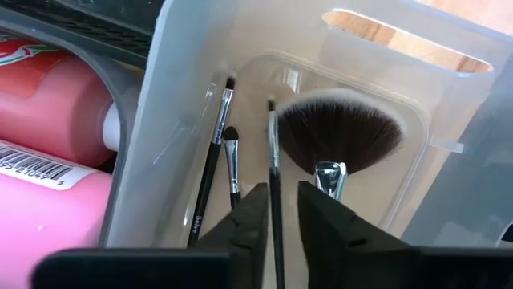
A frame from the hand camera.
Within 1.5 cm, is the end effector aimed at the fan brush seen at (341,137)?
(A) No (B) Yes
(A) No
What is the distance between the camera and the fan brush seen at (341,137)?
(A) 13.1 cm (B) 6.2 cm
(A) 13.1 cm
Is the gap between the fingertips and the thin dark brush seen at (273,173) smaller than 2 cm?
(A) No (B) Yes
(A) No
